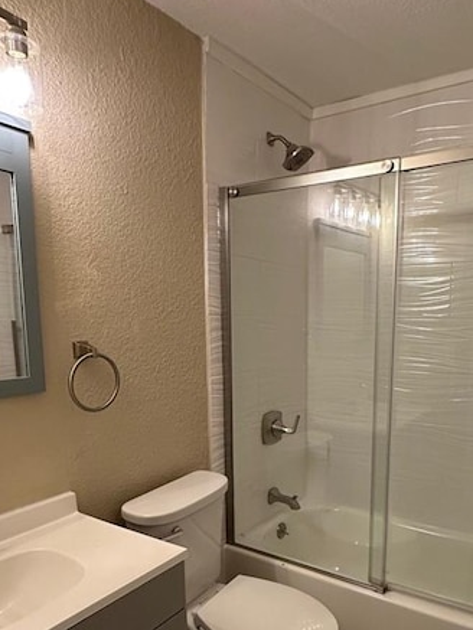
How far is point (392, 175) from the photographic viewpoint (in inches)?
75.5

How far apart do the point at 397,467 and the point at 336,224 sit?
3.57 feet

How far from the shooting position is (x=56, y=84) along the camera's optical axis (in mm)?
1527

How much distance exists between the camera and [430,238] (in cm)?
205

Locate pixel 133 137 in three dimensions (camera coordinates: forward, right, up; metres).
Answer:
(1.73, -0.31, 0.53)

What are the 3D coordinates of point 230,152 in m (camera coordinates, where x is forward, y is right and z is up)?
(2.12, -0.01, 0.61)

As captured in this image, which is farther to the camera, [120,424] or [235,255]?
[235,255]

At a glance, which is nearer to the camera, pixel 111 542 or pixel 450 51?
pixel 111 542

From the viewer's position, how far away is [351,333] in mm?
2215

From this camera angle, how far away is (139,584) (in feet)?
3.57

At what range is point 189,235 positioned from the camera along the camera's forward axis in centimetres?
192

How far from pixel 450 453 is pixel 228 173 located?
1500 mm

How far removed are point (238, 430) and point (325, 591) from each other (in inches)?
28.6

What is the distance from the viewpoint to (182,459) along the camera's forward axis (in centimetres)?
185

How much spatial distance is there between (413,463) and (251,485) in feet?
2.36

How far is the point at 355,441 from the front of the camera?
2.20 metres

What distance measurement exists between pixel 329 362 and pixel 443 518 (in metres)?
0.87

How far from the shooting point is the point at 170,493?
1638 millimetres

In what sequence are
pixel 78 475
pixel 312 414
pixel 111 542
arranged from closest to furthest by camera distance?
pixel 111 542 < pixel 78 475 < pixel 312 414

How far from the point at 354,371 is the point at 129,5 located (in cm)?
152

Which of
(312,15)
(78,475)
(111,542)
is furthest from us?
(312,15)

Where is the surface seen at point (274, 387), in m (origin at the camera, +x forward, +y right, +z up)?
(2.26, 0.18, -0.34)

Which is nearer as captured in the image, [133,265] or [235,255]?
[133,265]
